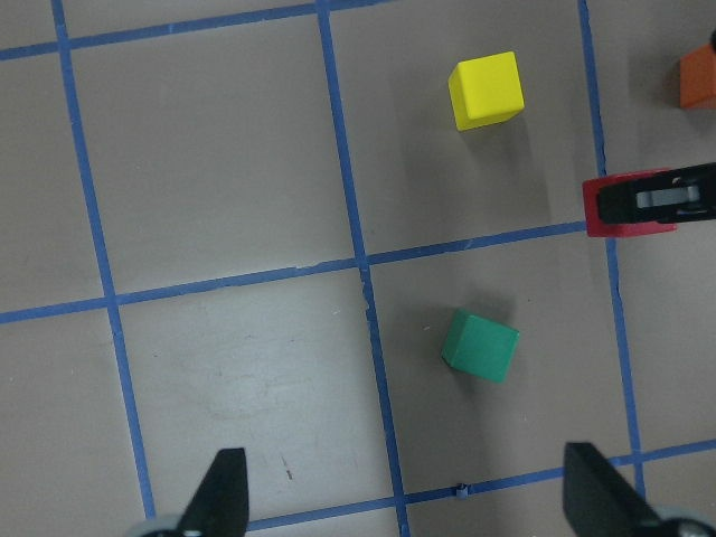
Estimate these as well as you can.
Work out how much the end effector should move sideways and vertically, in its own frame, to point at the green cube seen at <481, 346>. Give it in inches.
right by 3.5 / down by 1.6
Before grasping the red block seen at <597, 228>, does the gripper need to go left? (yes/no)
no
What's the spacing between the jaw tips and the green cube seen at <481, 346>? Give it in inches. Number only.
11.9
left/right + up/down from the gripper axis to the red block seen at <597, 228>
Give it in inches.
right by 6.6 / up by 2.4
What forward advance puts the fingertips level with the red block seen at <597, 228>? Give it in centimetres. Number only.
24.8
